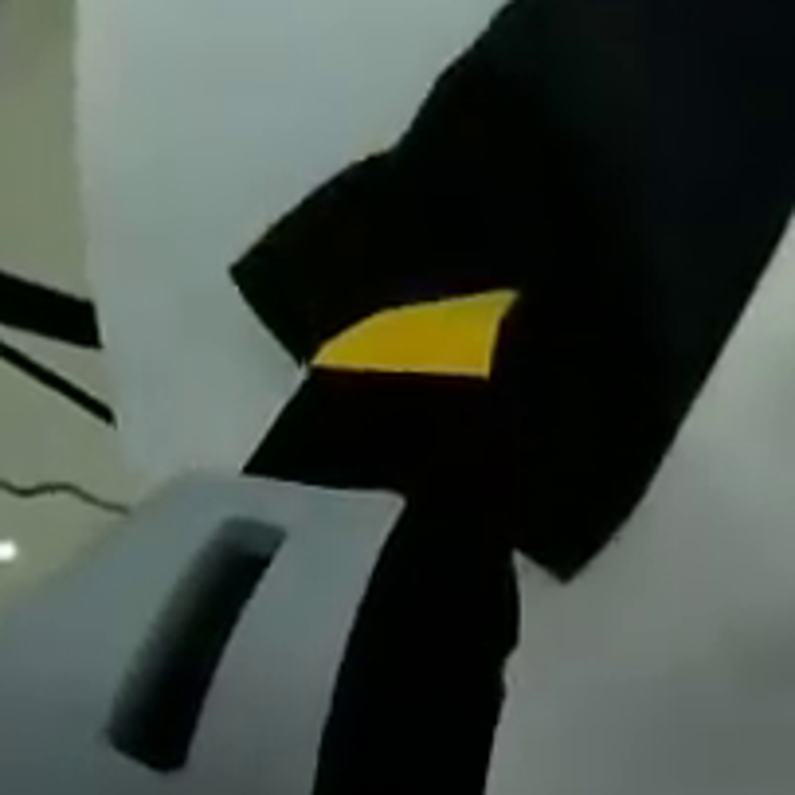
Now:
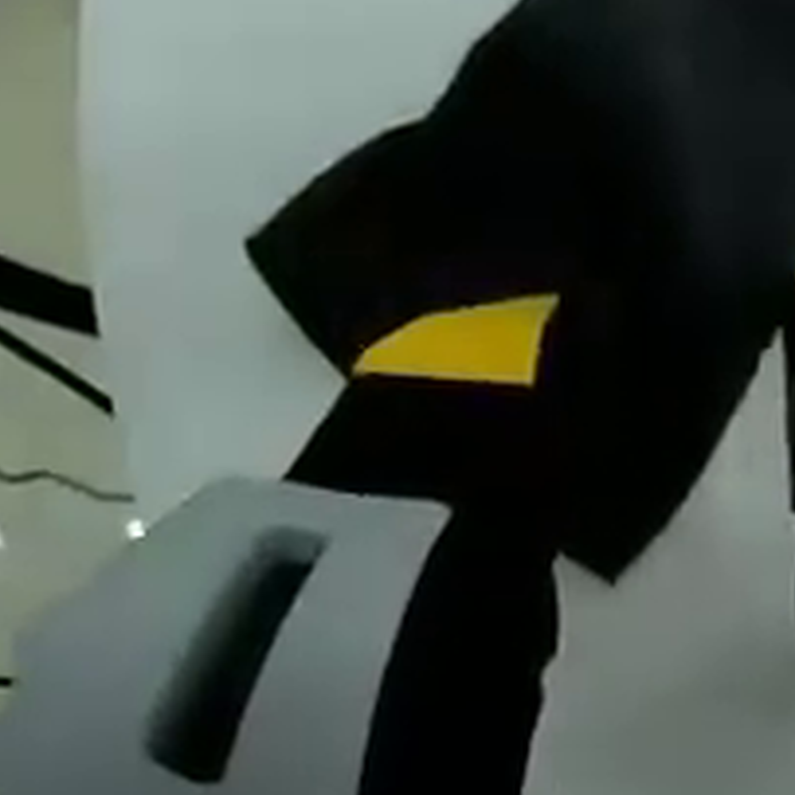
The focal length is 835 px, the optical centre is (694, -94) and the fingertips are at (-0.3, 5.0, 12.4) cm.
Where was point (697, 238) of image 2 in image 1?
[647, 252]
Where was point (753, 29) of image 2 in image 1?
[701, 56]
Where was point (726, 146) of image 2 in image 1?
[676, 166]
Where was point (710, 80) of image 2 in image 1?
[659, 106]
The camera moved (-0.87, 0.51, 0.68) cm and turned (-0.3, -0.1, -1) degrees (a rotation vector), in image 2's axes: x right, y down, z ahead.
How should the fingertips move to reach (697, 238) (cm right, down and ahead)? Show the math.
Match in image 1: (647, 252)
Lens distortion: noticeable, but triangulation still works here
With the camera's turn undone = (647, 252) rotated by (0.3, 0.1, 1) degrees = (643, 246)
Shift in x = 643 - 697 = -54 px
Pixels from centre = 643 - 694 = -51 px
Depth = (focal length * move right - pixels from centre * move ahead) / shift = (835 * (-0.87) - (-51) * 0.68) / (-54) = (-726.45 - (-34.68)) / (-54) = -691.77 / (-54) = 12.8 cm
Right of the camera: about 0.1 cm
Down from the camera: about 5.4 cm
Offset = (right, down, depth) - fingertips = (0.1, 5.4, 12.8) - (-0.3, 5.0, 12.4) = (0.4, 0.4, 0.4) cm
Between the fingers? yes
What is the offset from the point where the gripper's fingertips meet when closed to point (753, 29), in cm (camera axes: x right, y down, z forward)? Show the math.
Match in image 1: (701, 56)
Lens distortion: small
With the camera's turn undone = (701, 56) rotated by (0.3, 0.1, 1) degrees = (700, 52)
Shift in x = 700 - 753 = -53 px
Pixels from centre = 700 - 694 = 6 px
Depth = (focal length * move right - pixels from centre * move ahead) / shift = (835 * (-0.87) - 6 * 0.68) / (-53) = (-726.45 - 4.08) / (-53) = -730.53 / (-53) = 13.8 cm
Right of the camera = (x - centre x) * depth / focal length = (753 - 694) * 13.8 / 835 = 1.0 cm
Down from the camera = (y - centre y) * depth / focal length = (29 - (-94)) * 13.8 / 835 = 2.0 cm
Offset = (right, down, depth) - fingertips = (1.0, 2.0, 13.8) - (-0.3, 5.0, 12.4) = (1.3, -3.0, 1.4) cm
Between the fingers? no
